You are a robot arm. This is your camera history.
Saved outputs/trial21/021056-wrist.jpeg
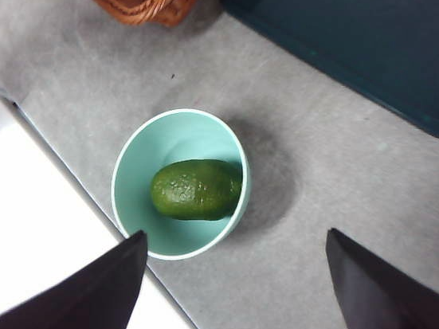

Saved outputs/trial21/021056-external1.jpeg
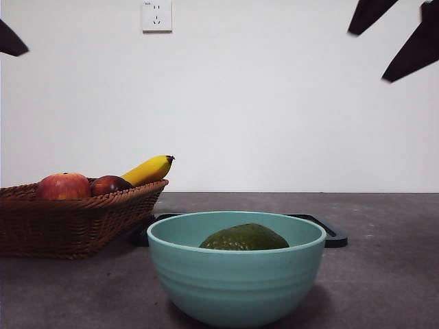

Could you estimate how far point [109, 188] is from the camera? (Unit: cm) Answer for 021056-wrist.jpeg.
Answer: Roughly 38.2 cm.
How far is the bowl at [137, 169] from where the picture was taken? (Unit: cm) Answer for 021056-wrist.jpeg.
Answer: Roughly 32.3 cm.
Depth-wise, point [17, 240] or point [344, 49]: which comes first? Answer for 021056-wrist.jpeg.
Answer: Point [344, 49].
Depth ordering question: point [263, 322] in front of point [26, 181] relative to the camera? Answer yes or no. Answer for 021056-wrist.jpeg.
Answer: Yes.
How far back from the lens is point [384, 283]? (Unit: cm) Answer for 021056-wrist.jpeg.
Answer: Roughly 8.3 cm.
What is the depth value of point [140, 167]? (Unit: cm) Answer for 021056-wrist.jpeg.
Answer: Roughly 32.5 cm.
